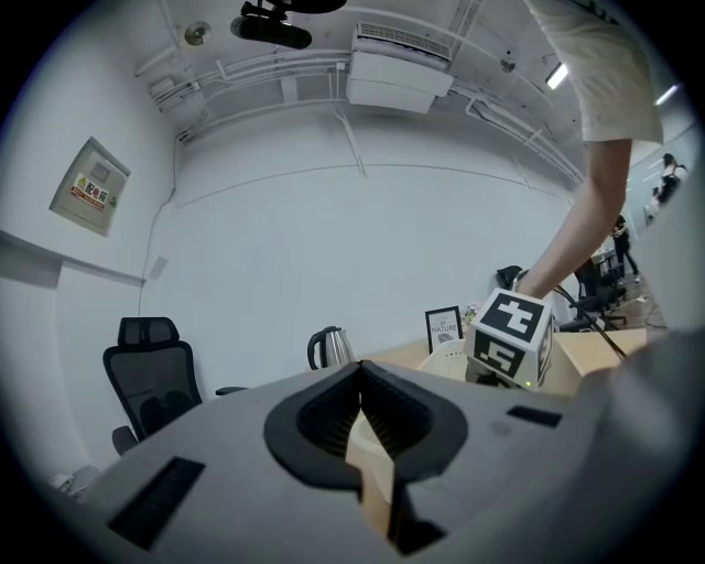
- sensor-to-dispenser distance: Can't see any dispenser.
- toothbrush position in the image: Toothbrush not visible.
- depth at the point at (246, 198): 103.5 cm.
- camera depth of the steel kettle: 67.8 cm.
